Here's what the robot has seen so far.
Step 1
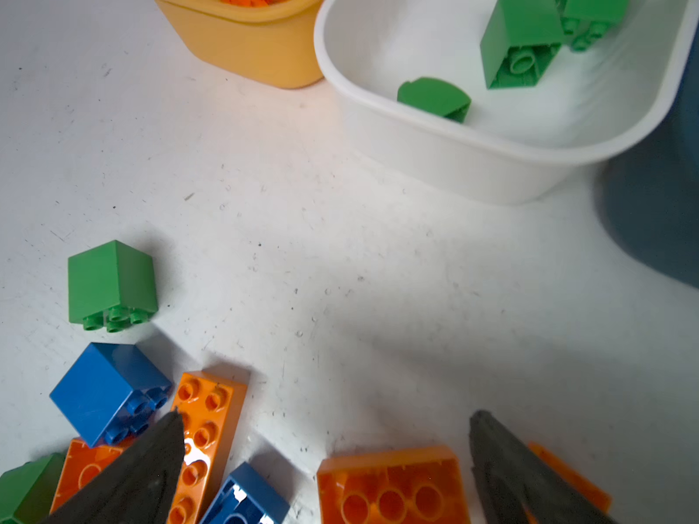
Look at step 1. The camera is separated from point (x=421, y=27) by 22.9 cm.
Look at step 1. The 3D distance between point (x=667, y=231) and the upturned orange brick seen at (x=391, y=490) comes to 16.5 cm.
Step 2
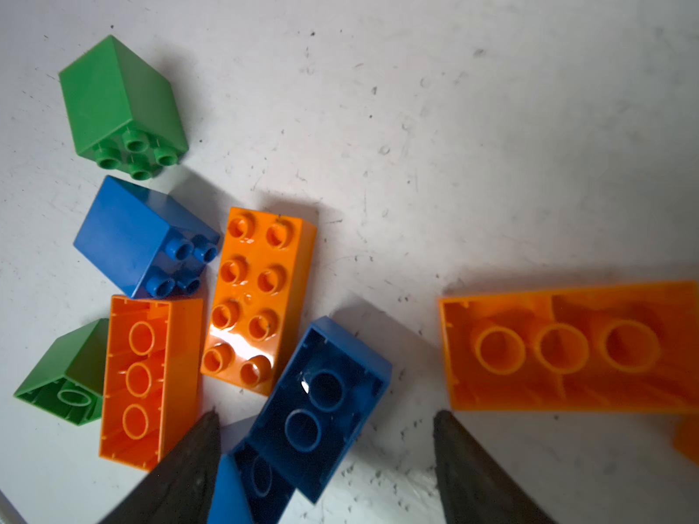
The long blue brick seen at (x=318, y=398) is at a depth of 10.2 cm.
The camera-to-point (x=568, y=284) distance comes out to 10.8 cm.
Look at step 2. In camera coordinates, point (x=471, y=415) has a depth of 11.2 cm.
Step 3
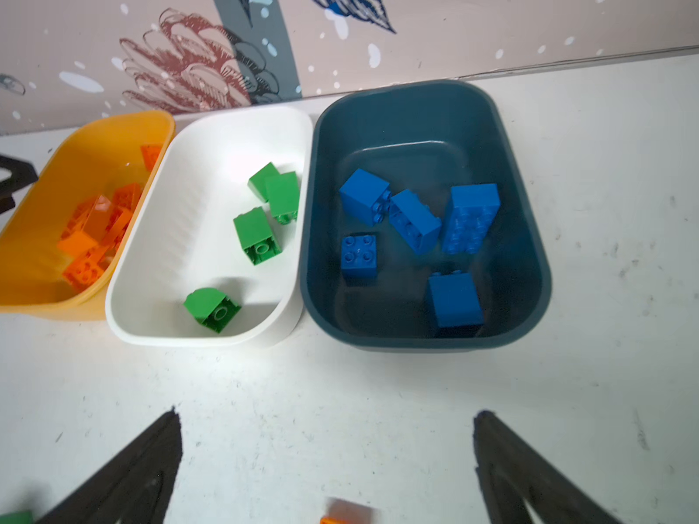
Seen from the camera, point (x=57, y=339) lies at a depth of 29.0 cm.
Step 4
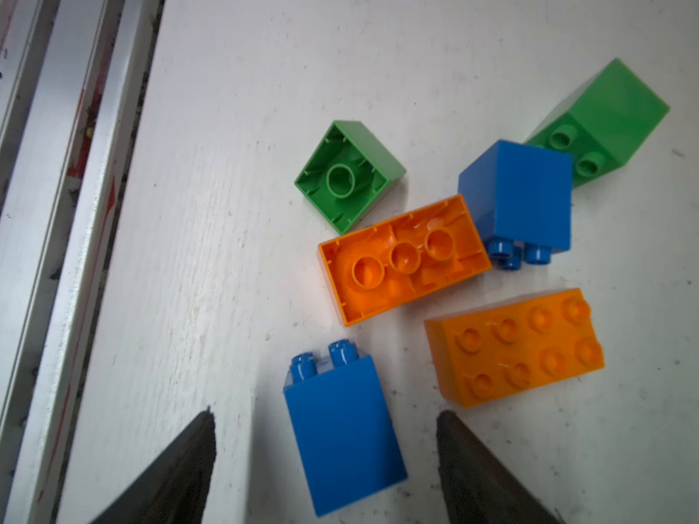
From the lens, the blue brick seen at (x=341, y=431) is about 9.8 cm away.
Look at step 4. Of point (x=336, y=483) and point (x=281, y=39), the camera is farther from point (x=281, y=39).
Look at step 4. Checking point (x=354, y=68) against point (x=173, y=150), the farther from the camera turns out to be point (x=354, y=68).
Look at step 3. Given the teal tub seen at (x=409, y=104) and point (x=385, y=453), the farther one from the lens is the teal tub seen at (x=409, y=104).
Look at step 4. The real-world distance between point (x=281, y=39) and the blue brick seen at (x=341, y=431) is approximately 17.4 cm.
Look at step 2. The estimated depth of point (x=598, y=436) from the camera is 10.5 cm.
